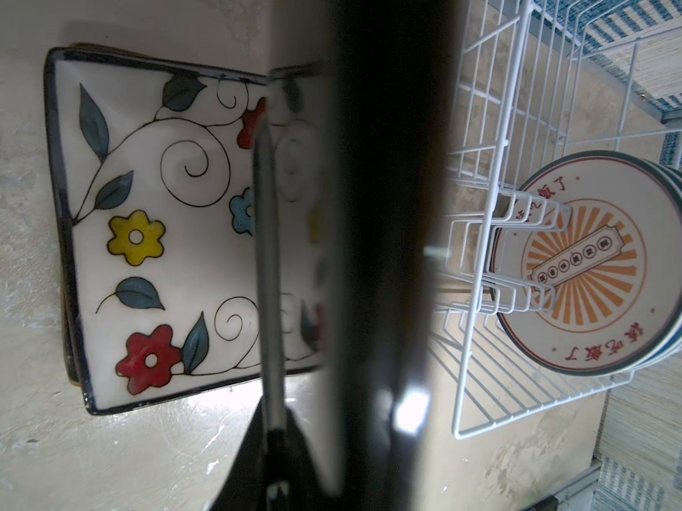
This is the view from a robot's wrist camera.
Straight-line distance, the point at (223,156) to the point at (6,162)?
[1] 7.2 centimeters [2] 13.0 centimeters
2
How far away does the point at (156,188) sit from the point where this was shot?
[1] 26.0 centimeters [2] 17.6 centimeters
2
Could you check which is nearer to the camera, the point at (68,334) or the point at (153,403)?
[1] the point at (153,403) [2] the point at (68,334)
2
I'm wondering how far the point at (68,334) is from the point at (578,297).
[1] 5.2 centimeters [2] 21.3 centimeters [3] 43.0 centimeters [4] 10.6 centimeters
3
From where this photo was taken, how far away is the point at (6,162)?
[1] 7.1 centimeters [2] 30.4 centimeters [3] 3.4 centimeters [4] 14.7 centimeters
4
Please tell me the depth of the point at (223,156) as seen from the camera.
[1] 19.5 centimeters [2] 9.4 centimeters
1
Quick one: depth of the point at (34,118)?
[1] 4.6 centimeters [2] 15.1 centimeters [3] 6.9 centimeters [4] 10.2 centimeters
2
